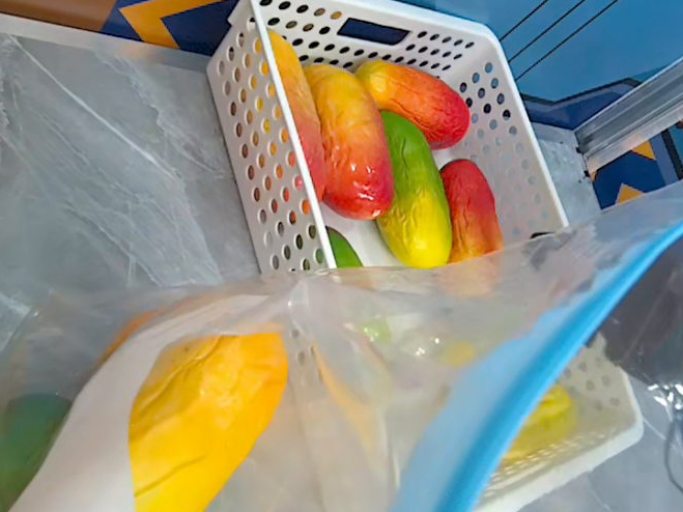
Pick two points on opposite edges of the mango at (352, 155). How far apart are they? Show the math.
True size ≈ 10.5 cm
Edges: (341, 69), (362, 220)
Size in the image = √((362 - 341)² + (220 - 69)²) = 152 px
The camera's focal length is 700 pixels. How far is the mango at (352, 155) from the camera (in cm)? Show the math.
Depth = focal length · true size / size in the image = 700 · 10.5 / 152 = 48.4 cm
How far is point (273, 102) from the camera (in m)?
0.444
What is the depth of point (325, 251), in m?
0.414
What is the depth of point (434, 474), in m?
0.092
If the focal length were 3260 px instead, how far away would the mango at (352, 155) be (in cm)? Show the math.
Depth = focal length · true size / size in the image = 3260 · 10.5 / 152 = 225.2 cm
